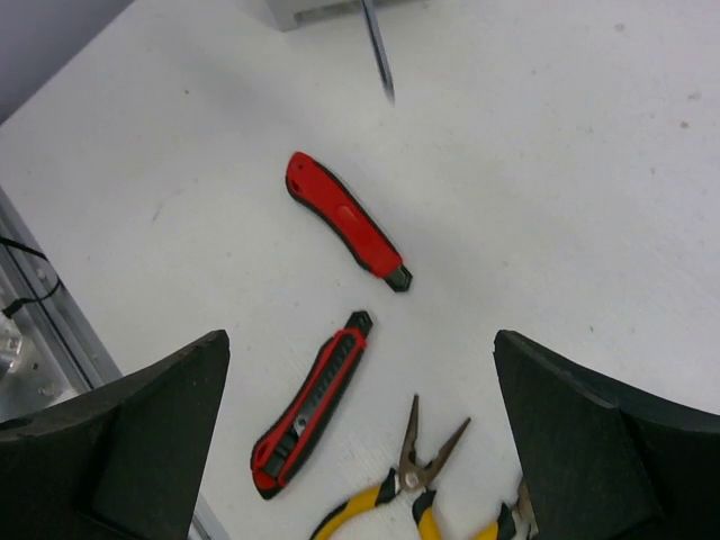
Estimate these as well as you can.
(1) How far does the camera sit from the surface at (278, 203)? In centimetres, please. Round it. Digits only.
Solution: 41
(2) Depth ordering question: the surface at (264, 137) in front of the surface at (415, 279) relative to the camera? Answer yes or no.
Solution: No
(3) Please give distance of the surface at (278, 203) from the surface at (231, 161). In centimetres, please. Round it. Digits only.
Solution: 7
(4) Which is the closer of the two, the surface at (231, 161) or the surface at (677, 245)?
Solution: surface at (677, 245)
